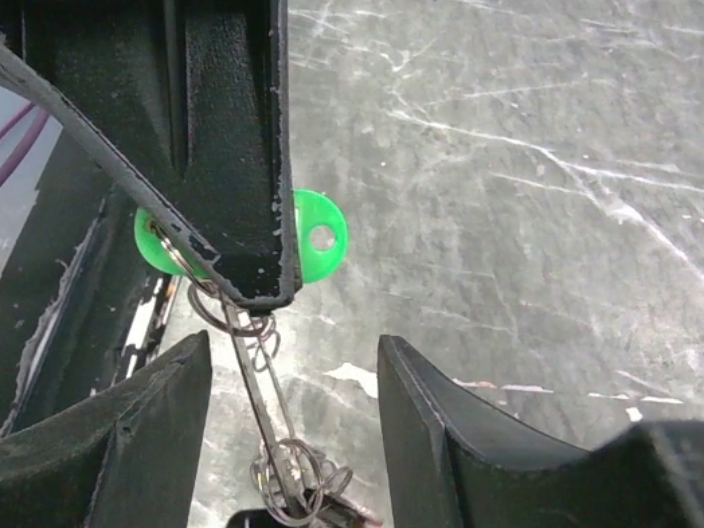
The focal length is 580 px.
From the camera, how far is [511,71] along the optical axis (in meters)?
0.423

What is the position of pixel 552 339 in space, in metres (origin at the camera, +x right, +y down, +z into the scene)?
(0.104, 0.040, 0.311)

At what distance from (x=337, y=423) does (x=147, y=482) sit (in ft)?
0.709

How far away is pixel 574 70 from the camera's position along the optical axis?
41.5 cm

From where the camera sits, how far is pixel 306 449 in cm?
28.3

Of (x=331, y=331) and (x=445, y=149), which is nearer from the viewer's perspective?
(x=331, y=331)

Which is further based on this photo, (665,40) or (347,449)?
(665,40)

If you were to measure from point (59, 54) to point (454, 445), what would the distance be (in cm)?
11.3

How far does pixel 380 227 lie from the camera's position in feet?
1.193

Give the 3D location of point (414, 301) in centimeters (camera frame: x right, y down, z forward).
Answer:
(3.5, 2.1, 33.3)

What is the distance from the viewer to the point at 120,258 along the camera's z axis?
0.375 meters

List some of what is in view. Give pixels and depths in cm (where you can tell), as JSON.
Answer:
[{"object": "edge-on keyring", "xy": [276, 482]}, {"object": "green key", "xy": [317, 238], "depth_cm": 14.0}]

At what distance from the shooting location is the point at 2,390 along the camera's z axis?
1.078 feet

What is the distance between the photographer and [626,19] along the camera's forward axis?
0.436m

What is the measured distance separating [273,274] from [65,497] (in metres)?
0.073

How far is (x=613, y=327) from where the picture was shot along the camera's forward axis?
310 mm

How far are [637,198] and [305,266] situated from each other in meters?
0.282

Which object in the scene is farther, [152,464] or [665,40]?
[665,40]
